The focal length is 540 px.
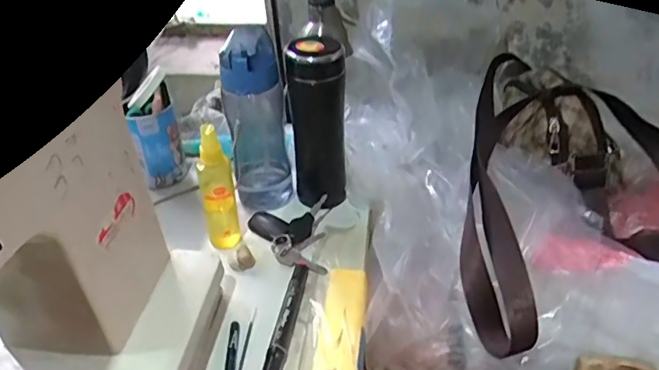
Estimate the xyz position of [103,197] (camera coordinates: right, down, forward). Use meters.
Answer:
(-0.180, 0.010, 0.433)

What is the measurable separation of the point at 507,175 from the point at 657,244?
0.169 meters

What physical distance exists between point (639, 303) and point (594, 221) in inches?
3.95

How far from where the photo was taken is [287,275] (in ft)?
1.926

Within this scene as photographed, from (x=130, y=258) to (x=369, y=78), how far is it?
1.301 ft

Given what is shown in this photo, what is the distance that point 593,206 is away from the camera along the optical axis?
0.643m

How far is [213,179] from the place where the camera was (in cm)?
59.5

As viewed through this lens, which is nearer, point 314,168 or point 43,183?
point 43,183

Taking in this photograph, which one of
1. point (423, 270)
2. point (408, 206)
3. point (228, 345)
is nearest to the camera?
point (228, 345)

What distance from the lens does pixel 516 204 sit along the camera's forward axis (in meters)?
0.610

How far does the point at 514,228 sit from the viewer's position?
608 millimetres

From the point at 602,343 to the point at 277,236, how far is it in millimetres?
373

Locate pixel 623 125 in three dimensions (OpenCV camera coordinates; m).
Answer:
(0.362, -0.073, 0.669)

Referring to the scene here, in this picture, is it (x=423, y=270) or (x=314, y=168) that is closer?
(x=423, y=270)

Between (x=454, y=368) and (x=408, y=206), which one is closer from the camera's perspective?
(x=454, y=368)

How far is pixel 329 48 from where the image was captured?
59.9cm

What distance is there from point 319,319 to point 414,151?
0.839ft

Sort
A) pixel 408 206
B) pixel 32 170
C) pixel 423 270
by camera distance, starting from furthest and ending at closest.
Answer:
pixel 408 206, pixel 423 270, pixel 32 170

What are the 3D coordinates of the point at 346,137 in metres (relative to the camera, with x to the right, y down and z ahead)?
(0.022, -0.060, 0.692)

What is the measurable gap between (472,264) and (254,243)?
0.830 ft

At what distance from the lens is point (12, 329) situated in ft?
1.524

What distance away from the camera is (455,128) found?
68.8cm

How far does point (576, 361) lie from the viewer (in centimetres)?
56.9
